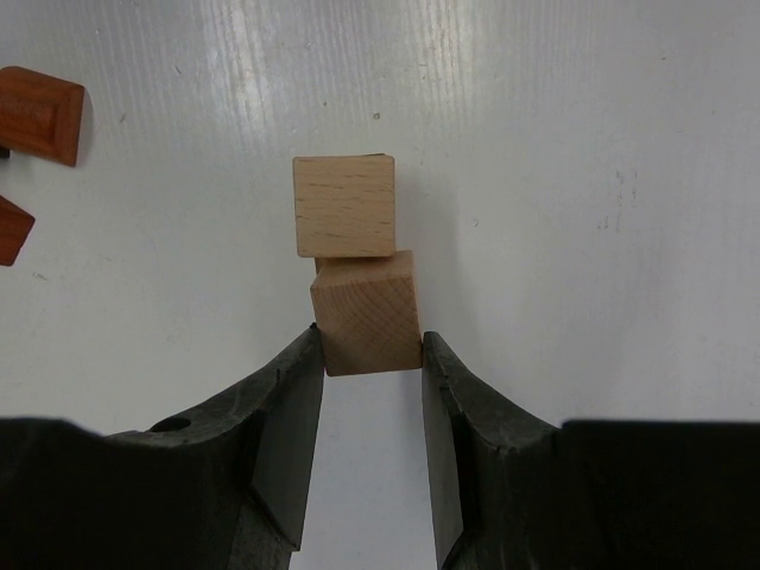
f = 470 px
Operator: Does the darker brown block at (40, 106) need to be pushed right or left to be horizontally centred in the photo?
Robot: right
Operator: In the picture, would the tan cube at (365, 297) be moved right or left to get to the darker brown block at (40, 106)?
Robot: left
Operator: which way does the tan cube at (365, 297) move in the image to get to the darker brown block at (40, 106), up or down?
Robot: up
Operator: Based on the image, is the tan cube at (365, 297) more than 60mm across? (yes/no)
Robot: No.
